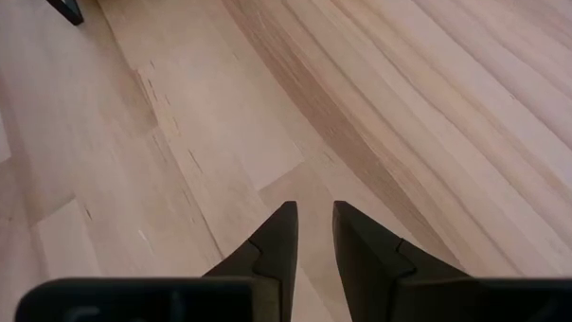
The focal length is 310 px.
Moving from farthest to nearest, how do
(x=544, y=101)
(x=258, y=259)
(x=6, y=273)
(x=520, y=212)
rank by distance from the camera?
(x=6, y=273) → (x=544, y=101) → (x=520, y=212) → (x=258, y=259)

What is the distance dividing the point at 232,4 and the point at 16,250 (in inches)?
11.59

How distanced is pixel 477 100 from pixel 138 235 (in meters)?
0.290

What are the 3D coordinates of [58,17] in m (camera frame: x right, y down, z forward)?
(-0.253, -0.159, 0.341)

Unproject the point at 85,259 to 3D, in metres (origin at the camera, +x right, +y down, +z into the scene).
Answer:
(-0.162, 0.079, 0.248)

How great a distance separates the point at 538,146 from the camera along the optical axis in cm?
22.1

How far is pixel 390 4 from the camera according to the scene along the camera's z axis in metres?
0.279

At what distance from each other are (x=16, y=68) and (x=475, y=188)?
1.485 feet

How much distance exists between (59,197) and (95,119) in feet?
0.250

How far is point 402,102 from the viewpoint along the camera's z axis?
0.247 meters

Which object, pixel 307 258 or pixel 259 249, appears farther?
pixel 307 258

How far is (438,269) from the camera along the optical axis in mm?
61

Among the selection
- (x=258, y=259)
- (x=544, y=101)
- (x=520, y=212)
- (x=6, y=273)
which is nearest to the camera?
(x=258, y=259)

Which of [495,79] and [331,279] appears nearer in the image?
[331,279]

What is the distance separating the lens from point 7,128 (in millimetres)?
304

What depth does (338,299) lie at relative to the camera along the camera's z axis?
0.688 ft

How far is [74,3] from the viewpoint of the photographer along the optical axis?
0.328 metres

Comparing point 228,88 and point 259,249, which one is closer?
point 259,249

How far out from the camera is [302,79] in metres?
0.268

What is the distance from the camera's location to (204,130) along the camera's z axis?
267 millimetres

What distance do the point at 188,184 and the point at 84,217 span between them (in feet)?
0.311

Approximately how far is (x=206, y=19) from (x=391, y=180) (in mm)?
234

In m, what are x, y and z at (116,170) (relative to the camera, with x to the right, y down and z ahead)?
(-0.148, 0.009, 0.269)
